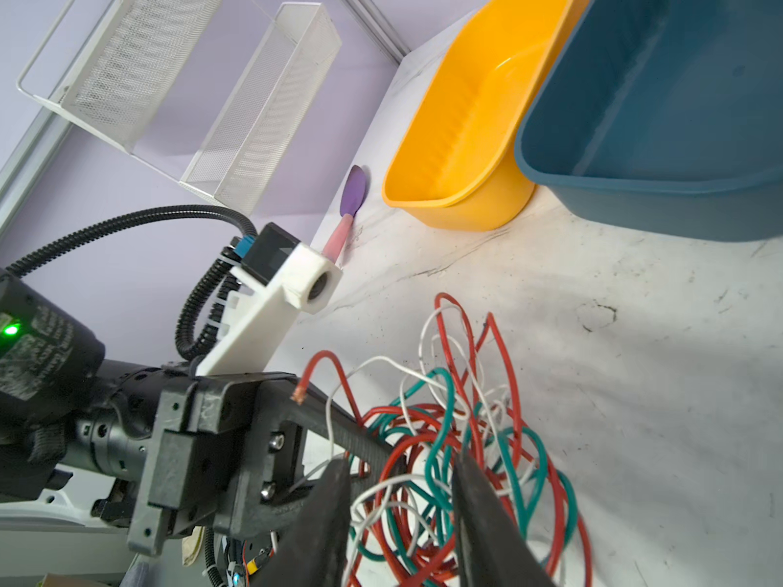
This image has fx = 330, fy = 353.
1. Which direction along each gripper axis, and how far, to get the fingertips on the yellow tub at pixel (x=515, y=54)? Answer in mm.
Right: 143 mm, up: 139 mm, forward: 391 mm
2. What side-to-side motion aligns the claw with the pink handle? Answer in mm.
Left: 87 mm
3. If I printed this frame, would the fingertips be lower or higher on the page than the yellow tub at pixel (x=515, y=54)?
Lower
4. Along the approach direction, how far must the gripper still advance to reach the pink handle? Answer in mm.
Approx. 412 mm
